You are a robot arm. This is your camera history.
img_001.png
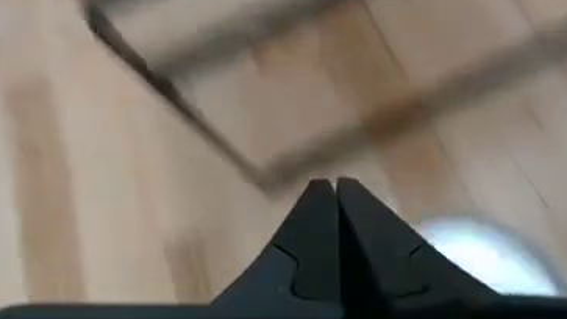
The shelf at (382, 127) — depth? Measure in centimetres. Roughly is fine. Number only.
29
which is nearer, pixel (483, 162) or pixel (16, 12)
pixel (483, 162)
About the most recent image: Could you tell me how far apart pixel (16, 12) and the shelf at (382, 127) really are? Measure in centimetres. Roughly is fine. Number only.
30
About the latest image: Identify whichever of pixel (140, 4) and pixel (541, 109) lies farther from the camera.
pixel (140, 4)
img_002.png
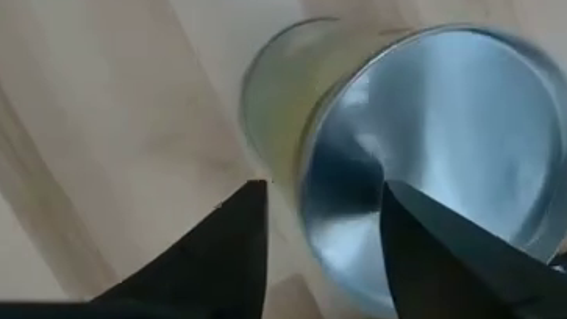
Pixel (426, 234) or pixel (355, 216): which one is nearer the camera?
pixel (426, 234)
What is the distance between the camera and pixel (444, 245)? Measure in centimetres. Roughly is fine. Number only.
8
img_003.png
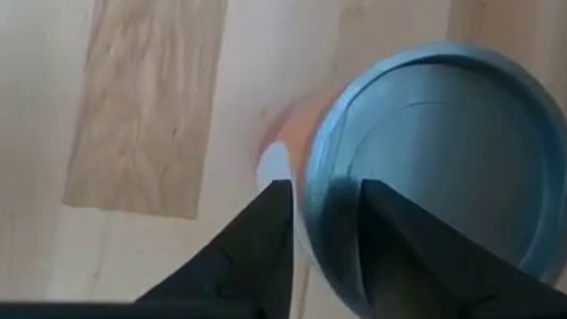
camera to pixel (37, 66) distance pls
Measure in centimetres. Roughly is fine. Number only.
17
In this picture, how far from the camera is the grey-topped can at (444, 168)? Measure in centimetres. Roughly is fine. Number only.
12
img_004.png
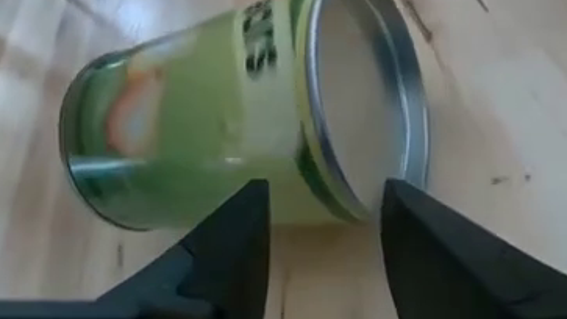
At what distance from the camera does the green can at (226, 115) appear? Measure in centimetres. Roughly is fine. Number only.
13
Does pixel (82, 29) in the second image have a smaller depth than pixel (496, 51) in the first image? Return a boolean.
true
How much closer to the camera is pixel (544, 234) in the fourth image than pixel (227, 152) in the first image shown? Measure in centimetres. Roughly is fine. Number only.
17
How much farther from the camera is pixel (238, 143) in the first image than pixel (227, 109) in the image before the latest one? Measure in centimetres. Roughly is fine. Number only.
12
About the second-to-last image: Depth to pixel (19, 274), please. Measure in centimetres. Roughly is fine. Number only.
17
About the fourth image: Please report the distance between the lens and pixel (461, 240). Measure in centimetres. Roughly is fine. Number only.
8
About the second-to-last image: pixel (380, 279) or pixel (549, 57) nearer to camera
pixel (380, 279)
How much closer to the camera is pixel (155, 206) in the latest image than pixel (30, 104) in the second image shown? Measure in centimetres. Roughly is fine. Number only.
3
